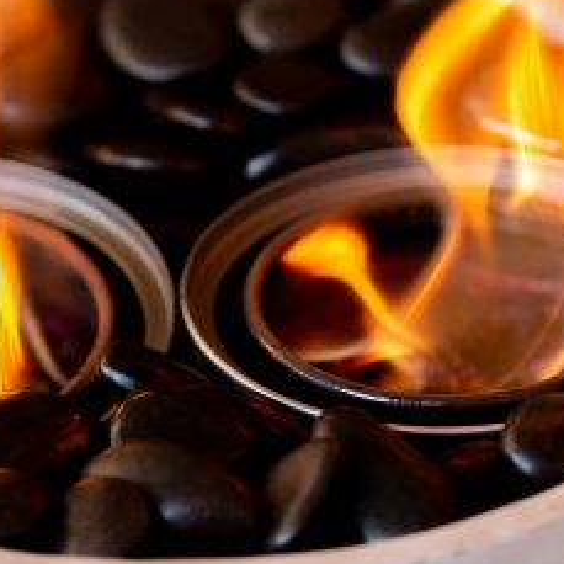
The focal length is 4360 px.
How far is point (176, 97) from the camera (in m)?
0.778
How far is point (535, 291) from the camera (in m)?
0.756
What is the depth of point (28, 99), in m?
0.789
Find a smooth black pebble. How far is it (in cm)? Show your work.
Pixel: (203, 422)
Edges: (109, 417), (299, 429)
Apparent size = sqrt((299 - 109)^2 + (429 - 417)^2) = 190 px
True size ≈ 3.0 cm
Distance = focal length * true size / apparent size = 4360 * 3.0 / 190 = 68.8 cm
